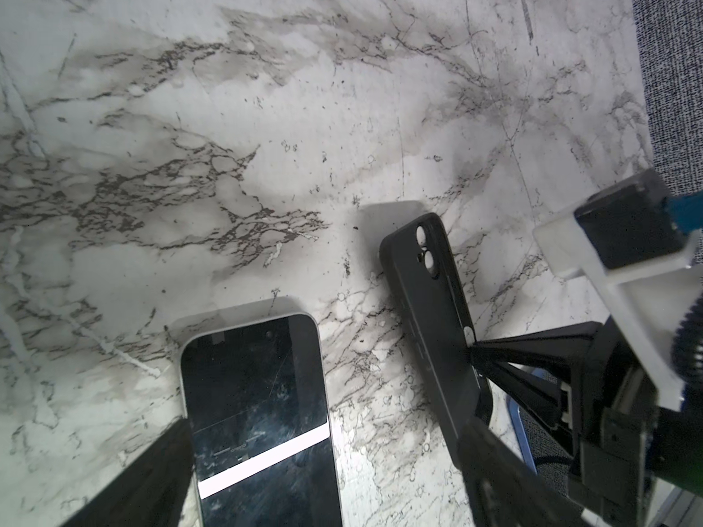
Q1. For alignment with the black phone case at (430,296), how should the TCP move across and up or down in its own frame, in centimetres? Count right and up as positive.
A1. (+7.4, -2.1)

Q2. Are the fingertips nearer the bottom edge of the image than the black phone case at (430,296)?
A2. yes

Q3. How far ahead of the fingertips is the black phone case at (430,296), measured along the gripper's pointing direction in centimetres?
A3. 11.0

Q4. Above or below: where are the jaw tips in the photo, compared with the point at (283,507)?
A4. above

